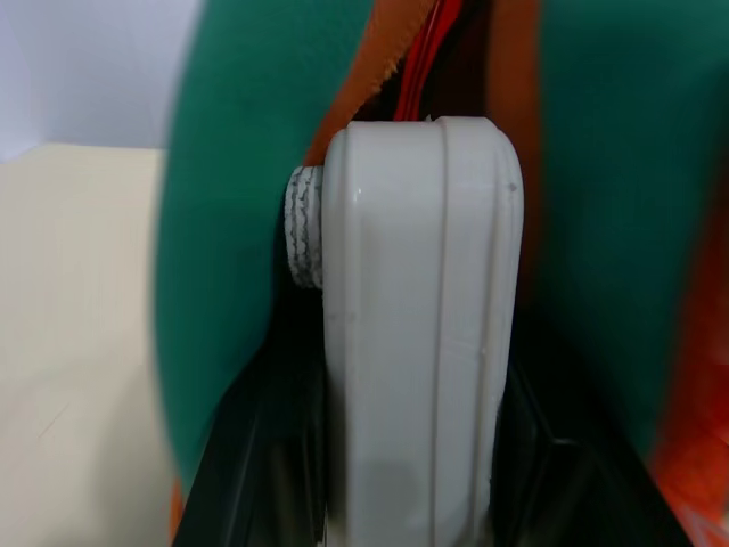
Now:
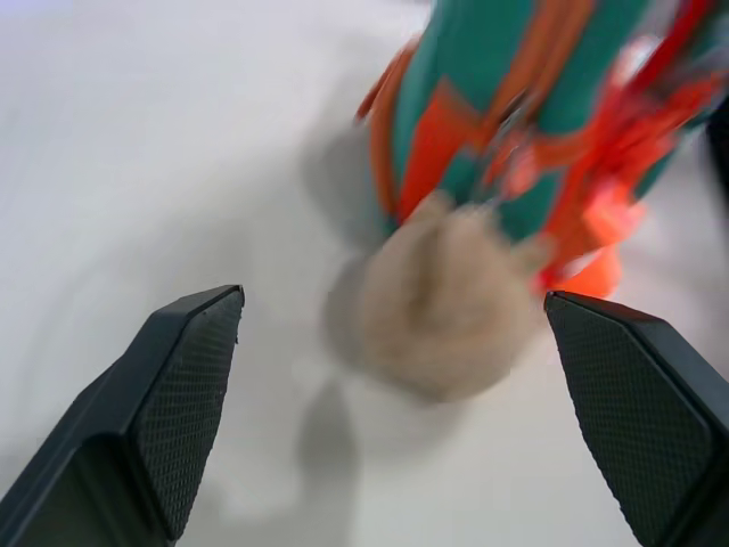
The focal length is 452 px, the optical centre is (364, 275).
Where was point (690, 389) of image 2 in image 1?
on the gripper
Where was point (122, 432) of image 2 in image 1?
on the gripper
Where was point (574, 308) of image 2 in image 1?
on the gripper
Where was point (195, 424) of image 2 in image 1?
on the gripper
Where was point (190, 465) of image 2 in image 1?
on the gripper
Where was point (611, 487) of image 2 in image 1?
on the gripper
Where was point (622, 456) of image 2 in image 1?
on the gripper
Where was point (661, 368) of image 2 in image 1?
on the gripper
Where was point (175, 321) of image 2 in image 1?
on the gripper
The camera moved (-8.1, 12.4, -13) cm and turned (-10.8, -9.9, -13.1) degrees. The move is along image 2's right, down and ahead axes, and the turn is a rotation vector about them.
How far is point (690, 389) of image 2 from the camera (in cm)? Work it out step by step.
Match in image 1: it moves with the camera, so can't triangulate
Depth by eye ≈ 6.2 cm
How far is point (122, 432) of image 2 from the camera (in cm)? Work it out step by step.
Match in image 1: it moves with the camera, so can't triangulate
Depth by eye ≈ 5.6 cm
